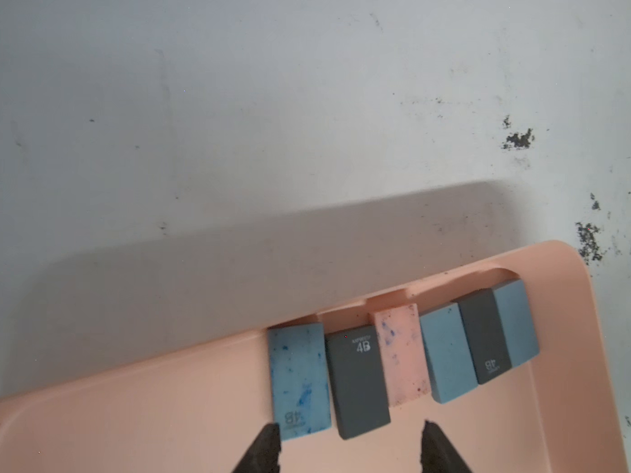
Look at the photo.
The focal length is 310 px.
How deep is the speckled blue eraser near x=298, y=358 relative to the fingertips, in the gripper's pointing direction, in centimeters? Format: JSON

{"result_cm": 3.9}

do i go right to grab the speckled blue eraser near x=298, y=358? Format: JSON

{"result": false}

